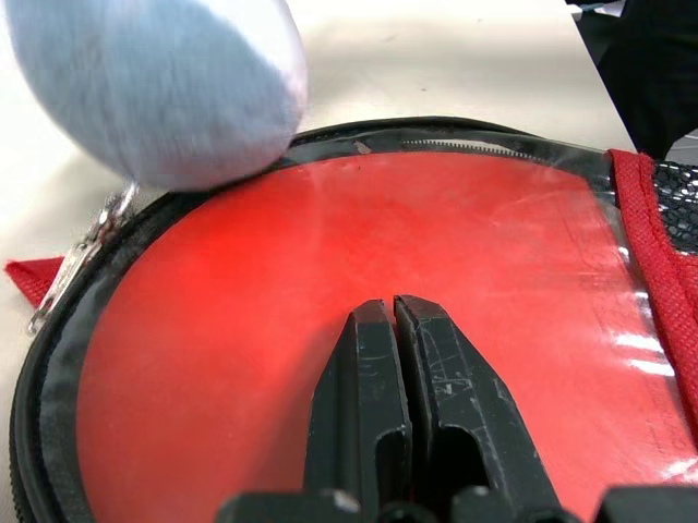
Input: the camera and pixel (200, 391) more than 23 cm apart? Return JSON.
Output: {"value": false}
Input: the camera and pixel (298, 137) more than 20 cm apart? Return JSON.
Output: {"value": false}
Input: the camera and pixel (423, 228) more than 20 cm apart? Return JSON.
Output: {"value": false}
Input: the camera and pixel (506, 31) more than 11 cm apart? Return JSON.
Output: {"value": true}
